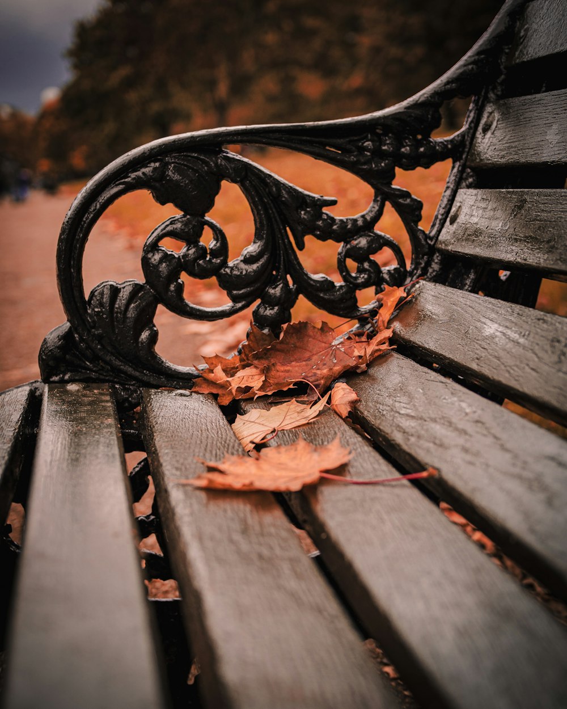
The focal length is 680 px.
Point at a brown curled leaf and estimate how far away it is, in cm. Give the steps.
Position in the image: (274, 420)
Endpoints: (235, 433), (326, 402)
Size in the image = √((326 - 235)² + (433 - 402)²) = 96 px
True size ≈ 9.3 cm
Distance = focal length · true size / size in the image = 680 · 9.3 / 96 = 65.9 cm
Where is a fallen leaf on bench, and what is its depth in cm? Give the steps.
Position in the image: (284, 468)
Endpoints: (176, 481), (433, 468)
Size in the image = √((433 - 176)² + (481 - 468)²) = 257 px
True size ≈ 21.2 cm
Distance = focal length · true size / size in the image = 680 · 21.2 / 257 = 56.1 cm
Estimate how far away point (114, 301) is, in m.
0.736
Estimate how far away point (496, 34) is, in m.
0.753
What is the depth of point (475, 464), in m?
0.543
